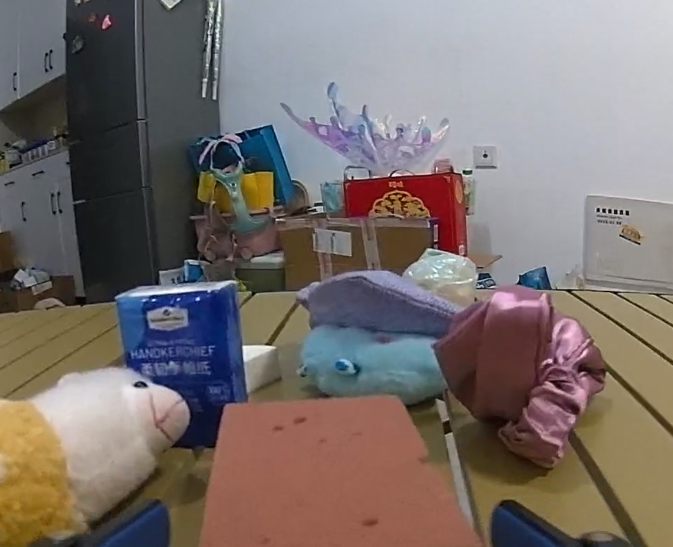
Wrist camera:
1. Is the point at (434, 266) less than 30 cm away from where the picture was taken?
No.
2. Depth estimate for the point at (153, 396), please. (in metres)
Maybe 0.192 m.
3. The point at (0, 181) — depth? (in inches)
120.3 in.
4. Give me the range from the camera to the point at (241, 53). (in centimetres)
It's 241.2 cm away.
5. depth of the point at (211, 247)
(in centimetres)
Around 219.8 cm.
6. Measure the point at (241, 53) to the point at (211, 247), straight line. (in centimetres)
Roughly 101.3 cm.
